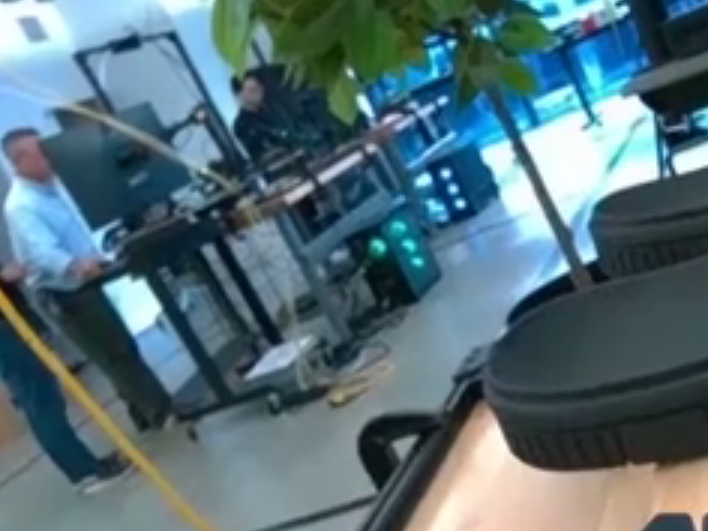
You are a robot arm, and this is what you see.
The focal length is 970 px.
Estimate the camera's range to the spot at 232,307. Roughly is fine. Don't use digits.

four hundred ninety-six centimetres

At what distance from the camera does the spot at 412,271 appear? Roughly is fine. Don't use digits.

five hundred centimetres

The spot at 400,439 vs the spot at 283,313: is the first one nearer the camera?

yes

Estimate the camera's range to the spot at 520,85. Roughly is fine. Don't use digits.

fifty-six centimetres

Where along the depth axis is the spot at 430,472, counting from the camera? Roughly is fine. Don't use digits.

seventy-three centimetres

Report the depth value at the spot at 262,529. Roughly is fine. Don't use digits.

three hundred thirty centimetres

Estimate, in the real 3D scene, the distance from the spot at 262,529 to the spot at 430,472. Roughly is fine. Don't use digits.

two hundred sixty-nine centimetres

